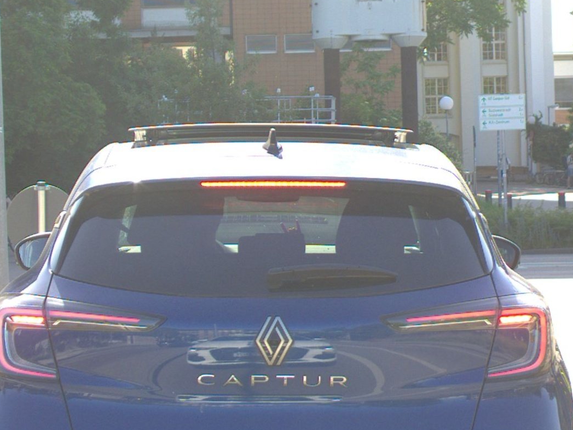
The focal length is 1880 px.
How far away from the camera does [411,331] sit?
4920 mm

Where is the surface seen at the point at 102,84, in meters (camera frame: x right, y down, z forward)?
(-5.42, -3.82, 55.16)

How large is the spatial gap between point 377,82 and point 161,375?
2431 inches

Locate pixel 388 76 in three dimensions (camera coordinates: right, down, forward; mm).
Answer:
(3774, -5046, 68949)

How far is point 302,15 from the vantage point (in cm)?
7935

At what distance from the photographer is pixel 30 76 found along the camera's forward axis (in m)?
52.8

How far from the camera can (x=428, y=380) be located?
491cm

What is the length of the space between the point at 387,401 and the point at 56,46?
160 feet

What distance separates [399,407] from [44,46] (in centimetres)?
4850

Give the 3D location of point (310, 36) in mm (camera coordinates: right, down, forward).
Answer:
(1000, -7519, 79519)

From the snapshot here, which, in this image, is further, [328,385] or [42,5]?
[42,5]

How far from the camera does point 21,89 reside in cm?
6154

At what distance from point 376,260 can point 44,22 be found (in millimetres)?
48685

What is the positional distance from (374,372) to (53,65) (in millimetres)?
48501

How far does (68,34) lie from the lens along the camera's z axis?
52997 mm

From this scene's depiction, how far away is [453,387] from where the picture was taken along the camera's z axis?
4.92 metres

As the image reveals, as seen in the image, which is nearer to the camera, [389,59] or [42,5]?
[42,5]

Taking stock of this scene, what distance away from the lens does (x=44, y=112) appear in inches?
2094

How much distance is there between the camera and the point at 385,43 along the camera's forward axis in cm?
6752

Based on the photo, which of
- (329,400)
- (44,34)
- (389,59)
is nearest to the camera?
(329,400)

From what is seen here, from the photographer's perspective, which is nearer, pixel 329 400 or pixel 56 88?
pixel 329 400

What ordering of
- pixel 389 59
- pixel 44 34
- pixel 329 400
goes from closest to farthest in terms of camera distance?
pixel 329 400 → pixel 44 34 → pixel 389 59

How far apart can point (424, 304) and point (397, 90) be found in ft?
202
